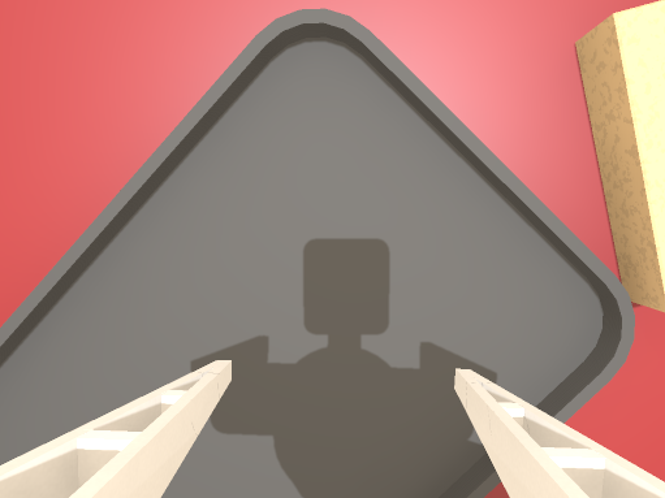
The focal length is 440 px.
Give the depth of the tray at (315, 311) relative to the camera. Estimated at 199mm.
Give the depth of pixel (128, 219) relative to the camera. Estimated at 198mm.
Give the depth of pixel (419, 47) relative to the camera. Estimated at 190mm.
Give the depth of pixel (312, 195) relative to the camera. Estimated at 195mm.
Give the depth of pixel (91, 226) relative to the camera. Estimated at 186mm.
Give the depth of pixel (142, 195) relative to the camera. Estimated at 192mm.
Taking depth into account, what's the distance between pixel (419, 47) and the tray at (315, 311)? Close to 125mm.
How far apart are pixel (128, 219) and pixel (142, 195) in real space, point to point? About 15mm.
